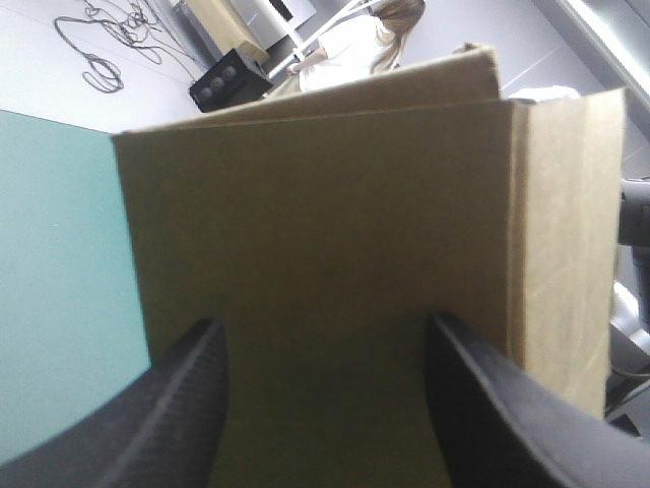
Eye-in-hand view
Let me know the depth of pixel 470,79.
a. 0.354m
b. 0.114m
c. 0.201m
b. 0.114m

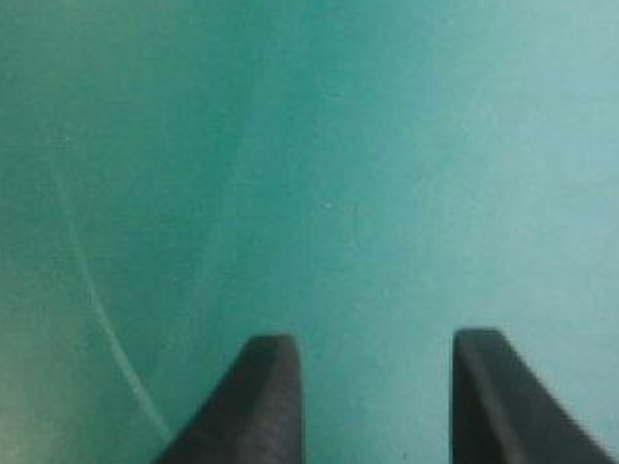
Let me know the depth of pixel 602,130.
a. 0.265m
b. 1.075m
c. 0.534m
a. 0.265m

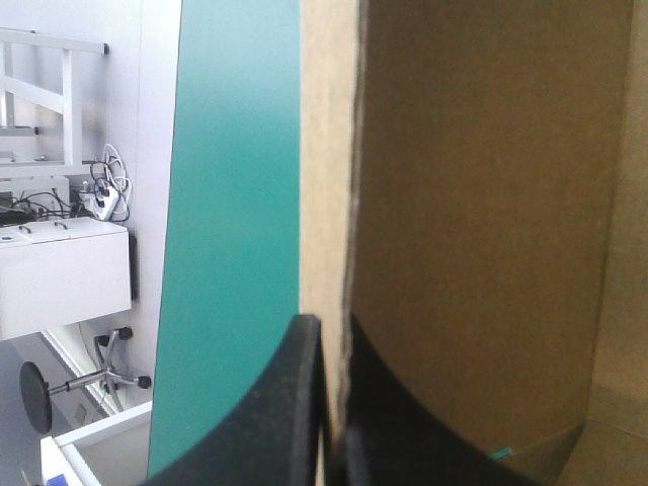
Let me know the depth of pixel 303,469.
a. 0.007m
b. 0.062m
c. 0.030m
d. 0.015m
b. 0.062m

